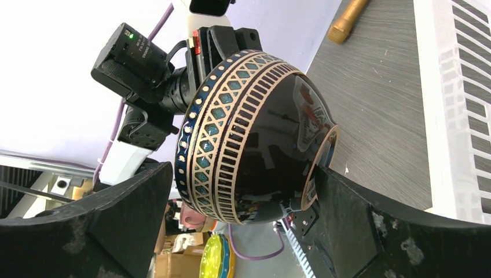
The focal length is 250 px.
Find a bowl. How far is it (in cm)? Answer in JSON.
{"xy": [258, 133], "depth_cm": 11.6}
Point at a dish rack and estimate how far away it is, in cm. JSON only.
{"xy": [452, 20], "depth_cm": 28.0}
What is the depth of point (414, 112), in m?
0.409
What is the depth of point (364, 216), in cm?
8.6
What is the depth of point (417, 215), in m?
0.074
